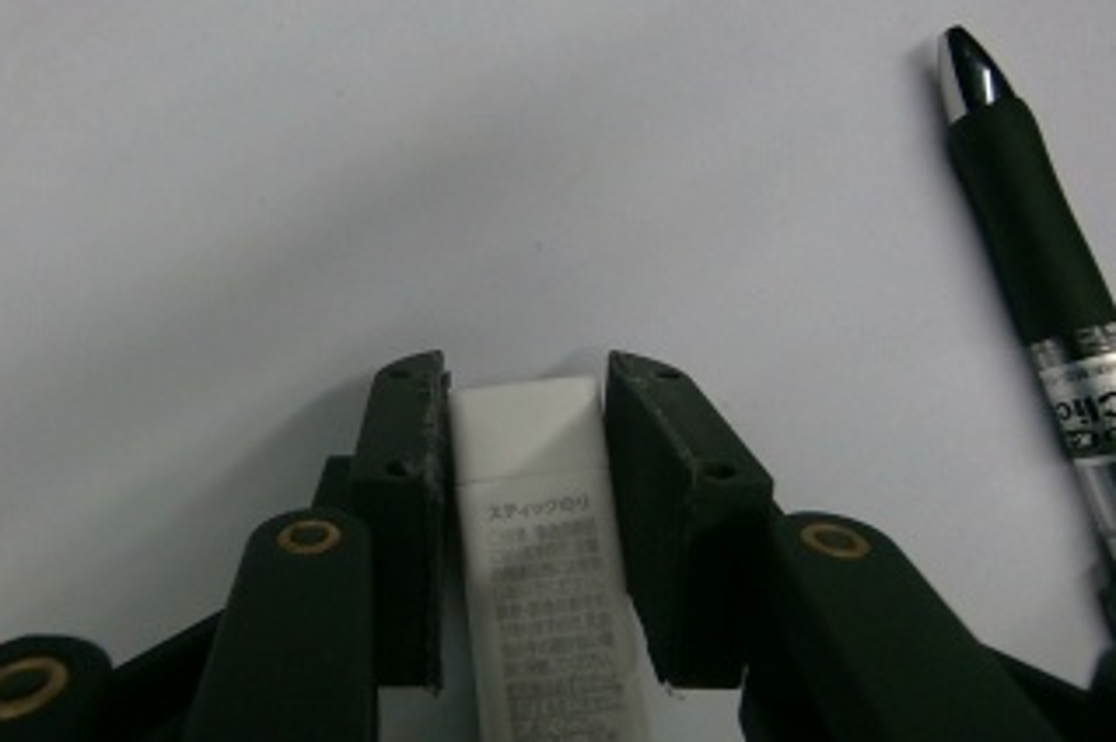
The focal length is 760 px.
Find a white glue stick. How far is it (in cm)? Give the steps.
Pixel: (540, 558)
Edge pixels: (468, 594), (621, 578)
Size in pixels = √((621 − 468)² + (594 − 578)²) = 154 px
True size ≈ 1.8 cm
Depth = focal length × true size / size in pixels = 760 × 1.8 / 154 = 8.9 cm
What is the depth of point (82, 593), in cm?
10.9
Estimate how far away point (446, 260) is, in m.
0.122
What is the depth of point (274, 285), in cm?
12.0
